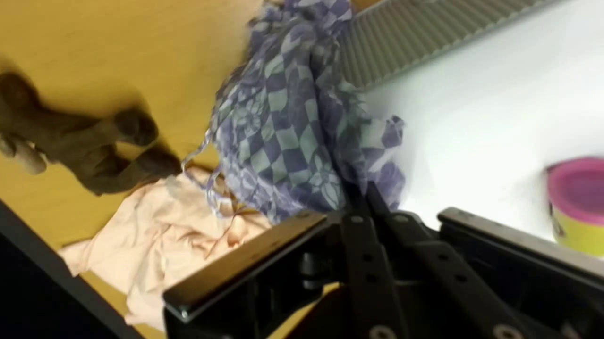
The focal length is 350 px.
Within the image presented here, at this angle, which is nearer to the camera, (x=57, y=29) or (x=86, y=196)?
(x=57, y=29)

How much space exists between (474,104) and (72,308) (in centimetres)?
256.1

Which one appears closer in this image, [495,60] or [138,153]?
[495,60]

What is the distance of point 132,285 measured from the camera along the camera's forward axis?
0.611 metres

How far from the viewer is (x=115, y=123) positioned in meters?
0.392

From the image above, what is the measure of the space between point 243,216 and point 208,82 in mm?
198

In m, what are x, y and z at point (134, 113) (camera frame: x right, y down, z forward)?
(-0.196, -0.065, 0.405)

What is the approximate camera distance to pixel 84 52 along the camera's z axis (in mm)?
390

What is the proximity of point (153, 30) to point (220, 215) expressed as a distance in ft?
0.802

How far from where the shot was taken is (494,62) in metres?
0.210

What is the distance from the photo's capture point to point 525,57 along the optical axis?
0.679ft

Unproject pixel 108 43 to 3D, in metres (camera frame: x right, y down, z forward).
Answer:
(-0.213, -0.139, 0.382)

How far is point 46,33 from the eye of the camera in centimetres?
38.1

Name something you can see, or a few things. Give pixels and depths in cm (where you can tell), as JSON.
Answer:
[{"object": "checked shirt", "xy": [283, 122]}, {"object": "tub", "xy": [578, 202], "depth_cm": 23.1}]

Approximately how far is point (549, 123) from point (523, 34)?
0.064 metres

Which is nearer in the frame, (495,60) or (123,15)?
(495,60)

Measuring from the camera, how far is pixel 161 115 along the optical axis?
42.7 centimetres

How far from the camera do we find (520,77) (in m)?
0.213
